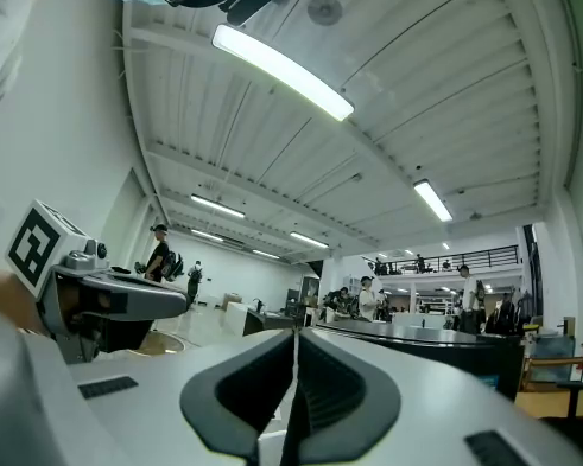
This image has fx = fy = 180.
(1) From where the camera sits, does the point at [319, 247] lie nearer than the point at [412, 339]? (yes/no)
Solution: No.
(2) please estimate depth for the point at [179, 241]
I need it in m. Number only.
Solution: 4.59
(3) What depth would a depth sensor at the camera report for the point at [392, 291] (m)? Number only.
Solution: 4.54
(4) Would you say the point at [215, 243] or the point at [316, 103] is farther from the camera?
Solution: point at [215, 243]
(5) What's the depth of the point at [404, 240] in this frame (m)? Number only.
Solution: 3.65
